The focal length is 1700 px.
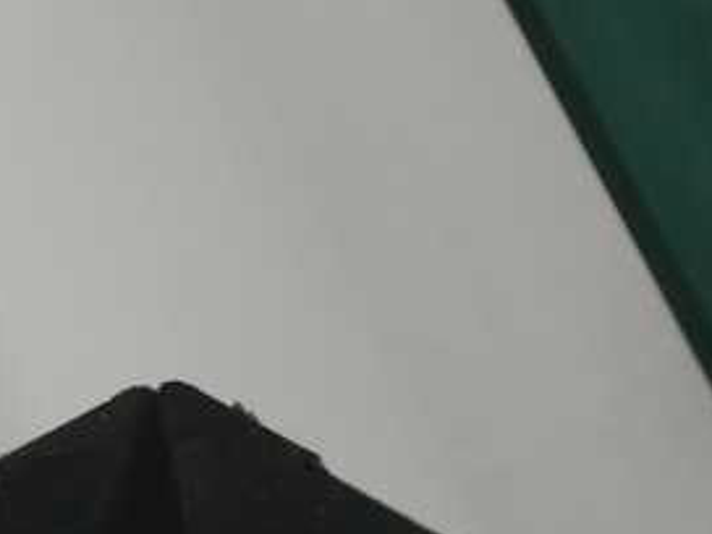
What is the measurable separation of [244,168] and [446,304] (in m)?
0.047

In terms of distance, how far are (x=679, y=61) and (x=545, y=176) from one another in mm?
38

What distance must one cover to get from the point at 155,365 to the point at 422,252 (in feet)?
0.177

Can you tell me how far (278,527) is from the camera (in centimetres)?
10.3

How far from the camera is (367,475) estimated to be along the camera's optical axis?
0.989 feet

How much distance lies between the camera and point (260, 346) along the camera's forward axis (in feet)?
1.024

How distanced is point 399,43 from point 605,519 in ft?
0.339

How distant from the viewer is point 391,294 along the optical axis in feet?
1.040

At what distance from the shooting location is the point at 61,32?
0.342m

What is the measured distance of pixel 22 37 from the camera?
34.1cm

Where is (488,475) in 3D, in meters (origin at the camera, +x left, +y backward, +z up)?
(-0.023, -0.302, -0.037)

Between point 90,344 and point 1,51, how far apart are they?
0.068m

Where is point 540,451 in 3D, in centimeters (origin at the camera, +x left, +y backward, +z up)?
(-3.2, -30.4, -3.3)

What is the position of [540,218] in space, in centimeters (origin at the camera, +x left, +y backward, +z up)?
(-3.4, -32.5, 0.9)

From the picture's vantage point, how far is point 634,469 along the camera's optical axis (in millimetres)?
303

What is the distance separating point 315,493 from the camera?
110 mm

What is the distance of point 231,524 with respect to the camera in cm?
10.3
